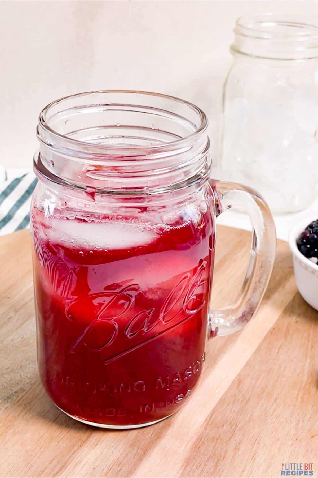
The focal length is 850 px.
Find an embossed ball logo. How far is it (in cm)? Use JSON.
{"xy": [140, 321], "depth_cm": 35.5}
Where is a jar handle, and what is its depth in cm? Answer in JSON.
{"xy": [257, 256], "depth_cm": 40.4}
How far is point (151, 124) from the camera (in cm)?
40.0
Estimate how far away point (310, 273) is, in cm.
46.2
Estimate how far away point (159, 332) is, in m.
0.362
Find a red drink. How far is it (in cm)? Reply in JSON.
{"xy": [121, 313], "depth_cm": 35.2}
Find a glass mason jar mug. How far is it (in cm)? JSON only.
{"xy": [131, 255], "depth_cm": 34.2}
